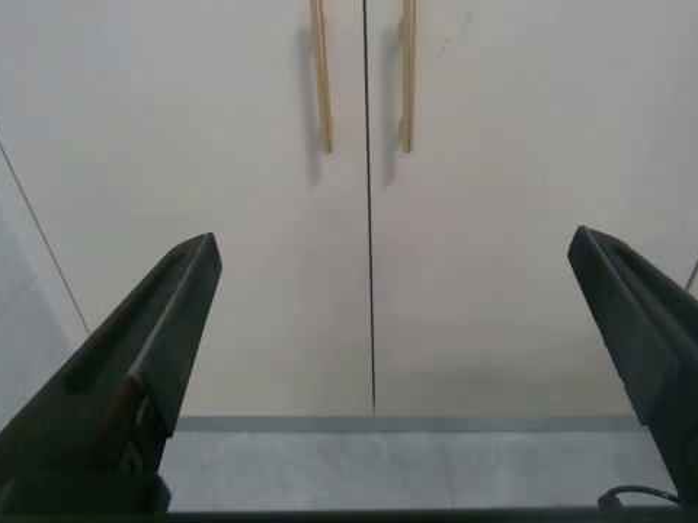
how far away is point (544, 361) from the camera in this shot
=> 0.672 metres
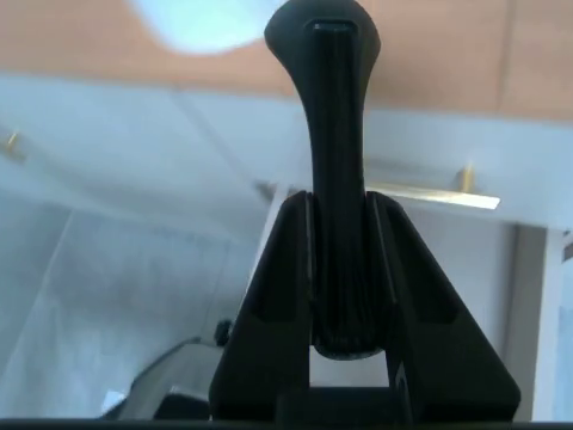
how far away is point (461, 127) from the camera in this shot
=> 0.239 metres
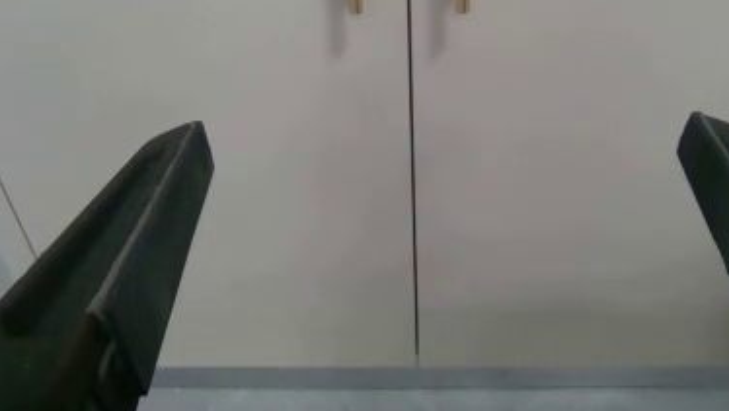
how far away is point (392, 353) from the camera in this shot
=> 0.755 metres
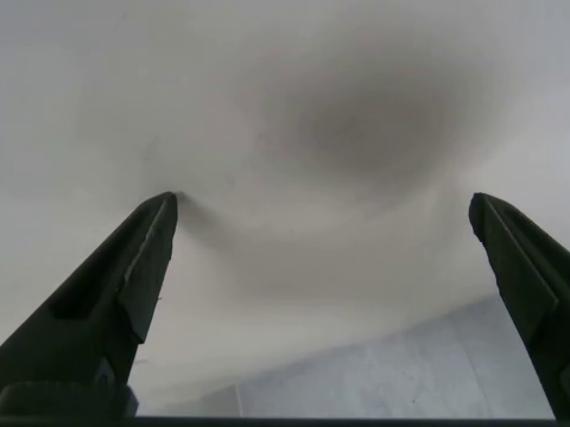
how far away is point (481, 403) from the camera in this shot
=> 0.621 metres
